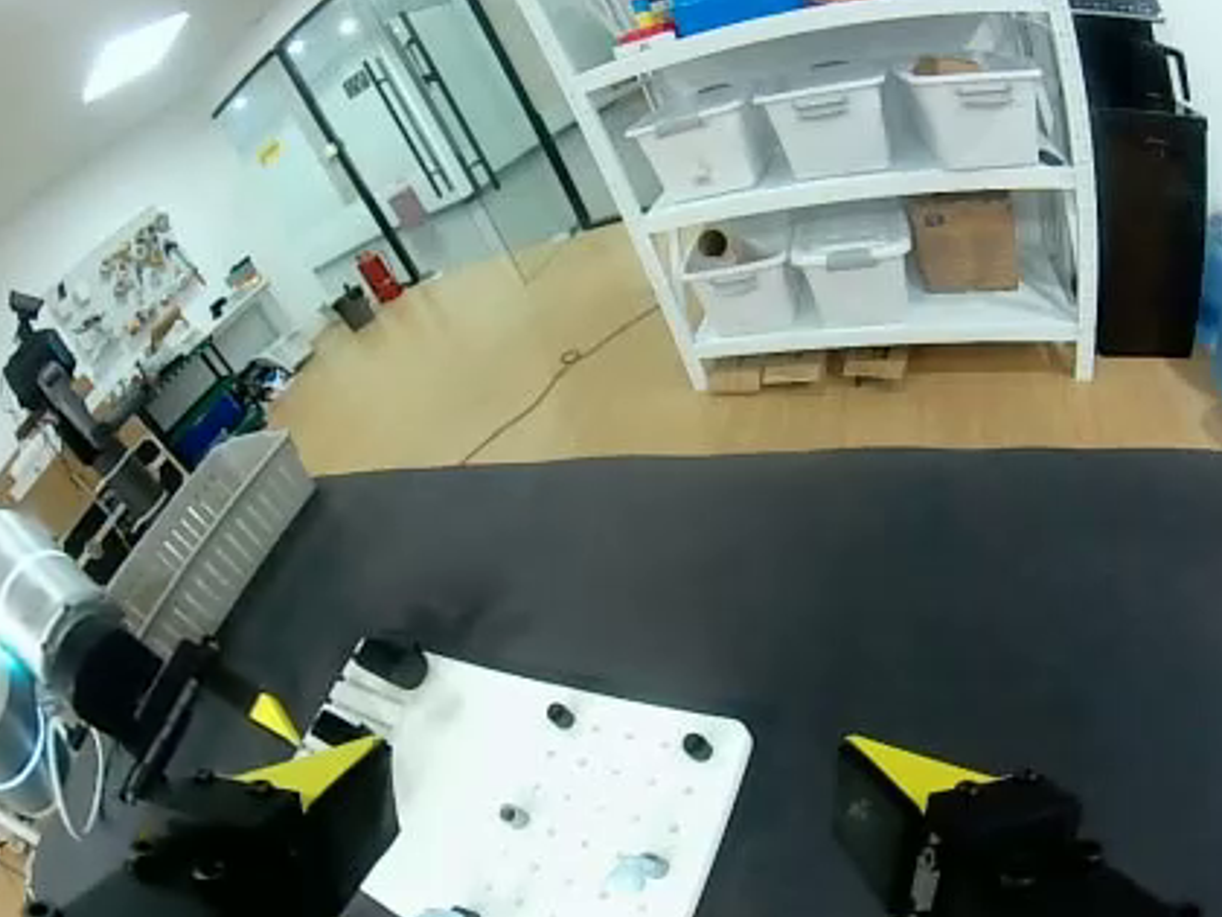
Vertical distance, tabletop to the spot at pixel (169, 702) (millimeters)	103
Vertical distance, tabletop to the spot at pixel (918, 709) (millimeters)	0
